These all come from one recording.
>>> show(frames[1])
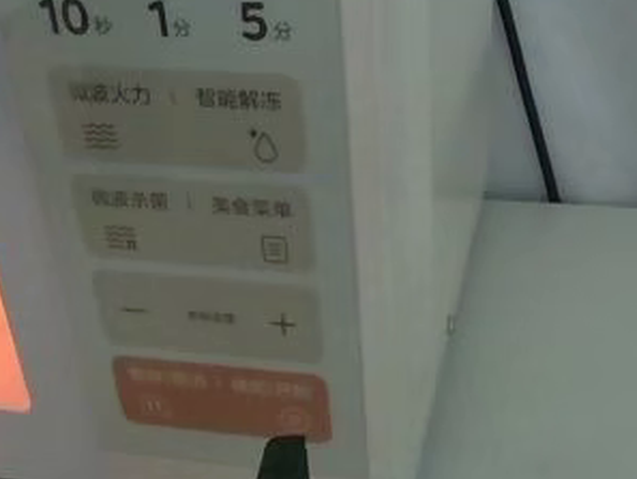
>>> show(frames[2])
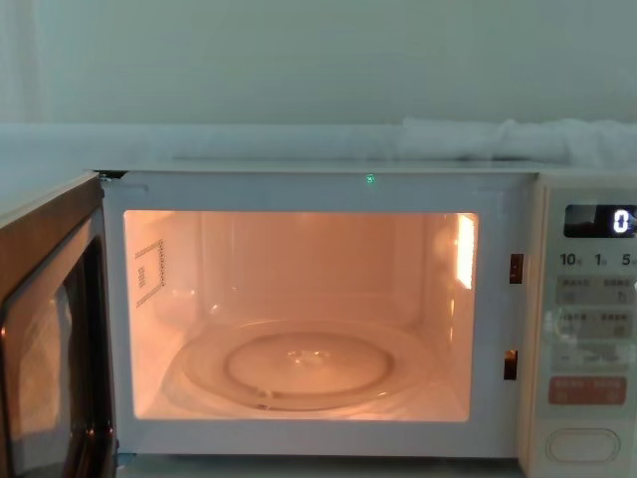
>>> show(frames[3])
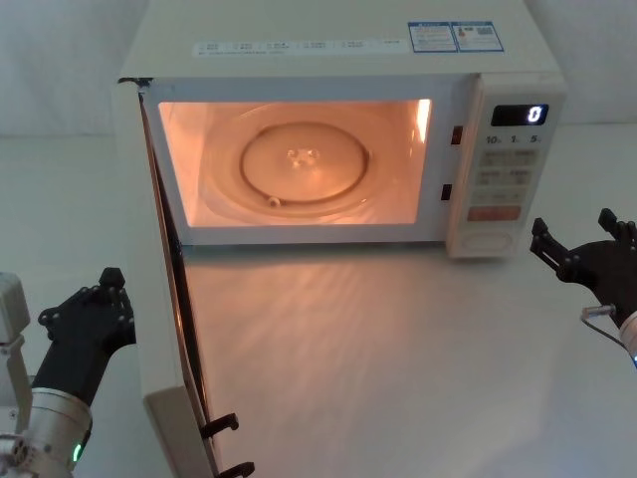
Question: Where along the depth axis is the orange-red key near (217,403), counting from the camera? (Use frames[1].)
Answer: 21.7 cm

